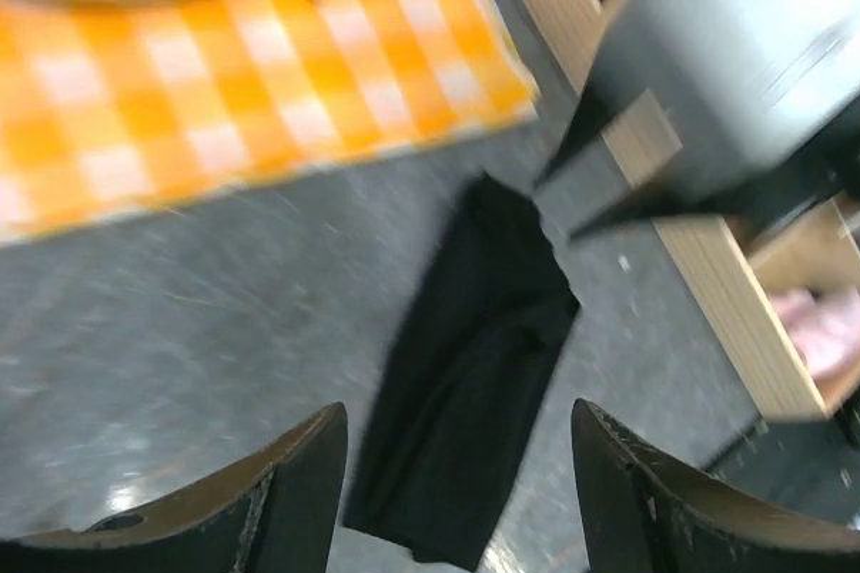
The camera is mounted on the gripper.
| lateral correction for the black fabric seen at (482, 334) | right: 0.013 m |
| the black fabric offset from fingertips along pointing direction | 0.135 m |
